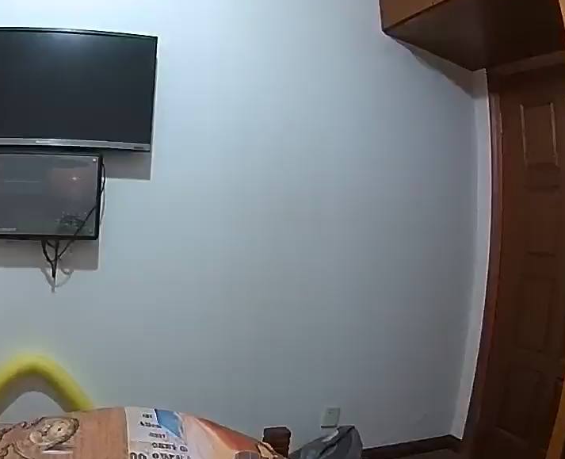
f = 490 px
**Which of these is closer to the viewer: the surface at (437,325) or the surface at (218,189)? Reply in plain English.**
The surface at (218,189).

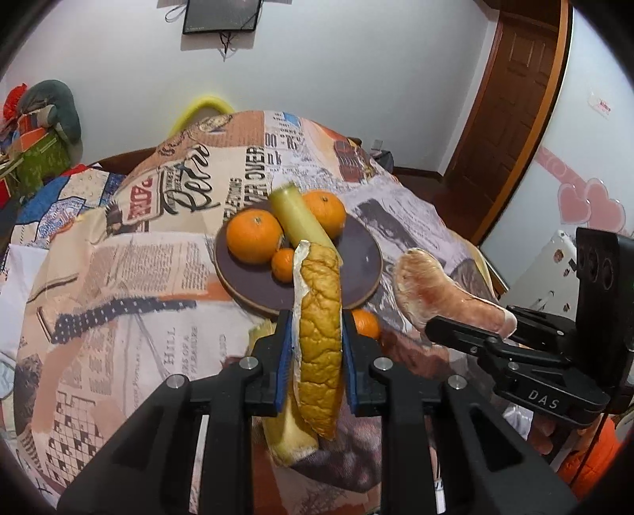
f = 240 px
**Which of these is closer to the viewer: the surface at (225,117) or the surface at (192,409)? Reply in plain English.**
The surface at (192,409).

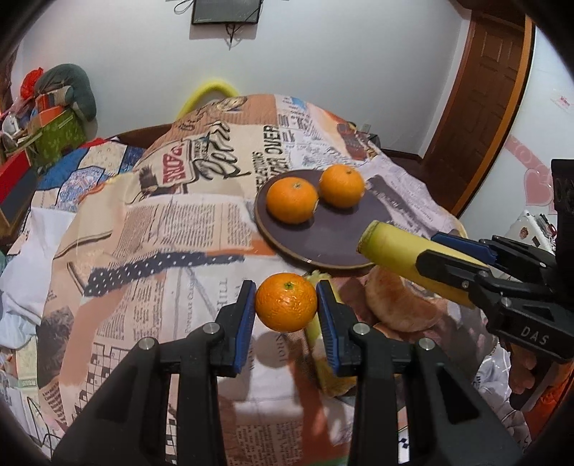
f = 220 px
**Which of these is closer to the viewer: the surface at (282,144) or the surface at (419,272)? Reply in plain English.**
The surface at (419,272).

